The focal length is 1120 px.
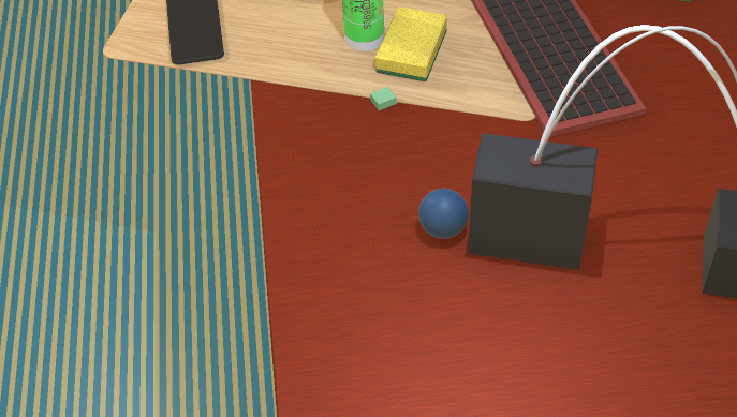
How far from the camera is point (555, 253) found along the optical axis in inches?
48.10

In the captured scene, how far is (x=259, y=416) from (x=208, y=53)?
664 mm

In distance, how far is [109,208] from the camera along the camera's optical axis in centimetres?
215.2

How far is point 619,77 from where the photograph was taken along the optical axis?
140.7 centimetres

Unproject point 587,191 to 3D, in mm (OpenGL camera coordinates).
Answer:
(224, 18, -1142)

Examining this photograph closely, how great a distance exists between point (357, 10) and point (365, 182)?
9.60 inches

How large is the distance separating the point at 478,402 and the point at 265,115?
484 millimetres

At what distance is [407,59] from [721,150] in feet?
1.322

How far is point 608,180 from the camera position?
1321 millimetres

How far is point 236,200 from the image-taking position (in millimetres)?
2154

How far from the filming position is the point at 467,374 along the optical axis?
1.155 metres

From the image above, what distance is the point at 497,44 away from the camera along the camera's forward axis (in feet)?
4.822

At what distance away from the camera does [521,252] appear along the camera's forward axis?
1233 mm

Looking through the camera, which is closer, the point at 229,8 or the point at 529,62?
the point at 529,62

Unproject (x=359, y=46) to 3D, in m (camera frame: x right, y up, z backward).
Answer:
(-0.011, 0.214, -1.475)
